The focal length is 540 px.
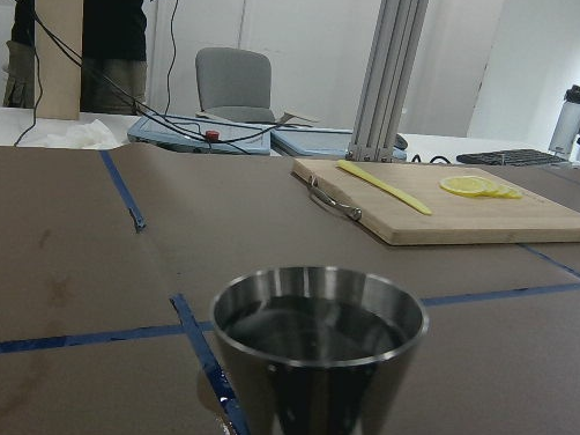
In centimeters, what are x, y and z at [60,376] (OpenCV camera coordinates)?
(-12.1, 8.4, 28.0)

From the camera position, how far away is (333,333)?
0.205 meters

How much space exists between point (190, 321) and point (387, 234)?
24.7 centimetres

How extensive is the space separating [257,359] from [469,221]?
473mm

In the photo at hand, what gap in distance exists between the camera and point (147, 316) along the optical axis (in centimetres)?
34.6

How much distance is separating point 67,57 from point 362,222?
88.6 cm

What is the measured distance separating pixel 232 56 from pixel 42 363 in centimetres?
213.5

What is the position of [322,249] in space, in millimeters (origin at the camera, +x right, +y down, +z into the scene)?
(30, 29, 497)

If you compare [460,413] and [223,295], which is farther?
[460,413]

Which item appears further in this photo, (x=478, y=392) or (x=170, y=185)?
(x=170, y=185)

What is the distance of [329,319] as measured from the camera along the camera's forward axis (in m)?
0.208

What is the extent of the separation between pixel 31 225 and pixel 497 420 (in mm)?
373

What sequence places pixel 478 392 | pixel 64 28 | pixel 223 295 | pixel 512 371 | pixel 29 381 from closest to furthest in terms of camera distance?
pixel 223 295, pixel 29 381, pixel 478 392, pixel 512 371, pixel 64 28

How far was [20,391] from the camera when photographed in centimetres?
26.4

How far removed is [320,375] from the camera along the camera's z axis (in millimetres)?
164

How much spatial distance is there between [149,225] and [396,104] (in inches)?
18.29

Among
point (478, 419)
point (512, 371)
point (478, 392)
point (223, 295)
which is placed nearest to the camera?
point (223, 295)

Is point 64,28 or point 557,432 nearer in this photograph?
point 557,432

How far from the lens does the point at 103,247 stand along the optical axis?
1.401ft

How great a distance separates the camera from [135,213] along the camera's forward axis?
500mm

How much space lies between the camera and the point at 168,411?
27.1 cm

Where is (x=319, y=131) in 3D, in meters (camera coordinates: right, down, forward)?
(0.076, -0.222, 1.383)

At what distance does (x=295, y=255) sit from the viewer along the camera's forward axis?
476mm
